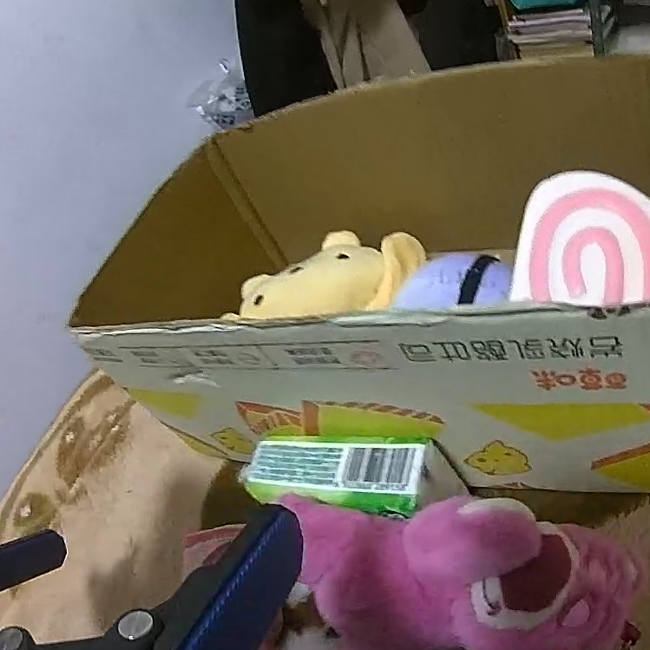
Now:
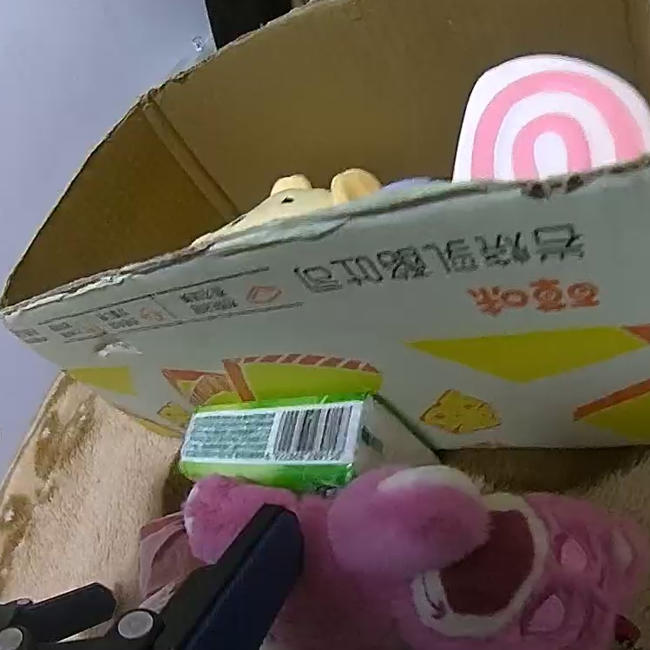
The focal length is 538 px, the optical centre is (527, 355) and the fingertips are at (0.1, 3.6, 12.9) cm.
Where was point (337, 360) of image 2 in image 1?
[408, 411]
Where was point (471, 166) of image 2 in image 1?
[529, 265]
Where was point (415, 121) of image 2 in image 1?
[459, 198]
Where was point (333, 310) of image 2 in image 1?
[421, 375]
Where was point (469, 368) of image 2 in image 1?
[515, 426]
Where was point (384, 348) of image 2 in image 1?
[450, 405]
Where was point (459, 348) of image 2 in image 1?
[511, 411]
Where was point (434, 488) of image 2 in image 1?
[508, 513]
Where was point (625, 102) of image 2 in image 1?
out of view
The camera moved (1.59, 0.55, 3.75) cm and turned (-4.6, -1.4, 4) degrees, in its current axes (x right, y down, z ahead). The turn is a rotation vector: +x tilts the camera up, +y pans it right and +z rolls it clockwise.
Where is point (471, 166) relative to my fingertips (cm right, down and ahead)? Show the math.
Same point in image 1: (529, 265)
Lens distortion: small
With the camera's turn undone = (529, 265) rotated by (4.6, 1.4, -4) degrees = (534, 220)
Disparity in x = 534 - 471 = 63 px
Pixels from centre = 534 - 527 = 7 px
Depth = (focal length · move right - pixels from centre · move ahead) / disparity = (538 · 1.59 - 7 · 3.75) / 63 = (855.42 - 26.25) / 63 = 829.17 / 63 = 13.2 cm
Right of the camera ≈ -1.4 cm
Down from the camera ≈ -4.9 cm
Offset = (right, down, depth) - fingertips = (-1.4, -4.9, 13.2) - (0.1, 3.6, 12.9) = (-1.5, -8.5, 0.3) cm
If I closed now, would that point be between the fingertips? no
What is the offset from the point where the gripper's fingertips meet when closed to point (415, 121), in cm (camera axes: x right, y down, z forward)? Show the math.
Same point in image 1: (459, 198)
Lens distortion: too large to triangulate
Depth ≈ 22.4 cm
Right of the camera ≈ -5.1 cm
Down from the camera ≈ -10.6 cm
Offset = (right, down, depth) - fingertips = (-5.1, -10.6, 22.4) - (0.1, 3.6, 12.9) = (-5.2, -14.2, 9.5) cm
If I closed now, would that point be between the fingertips? no
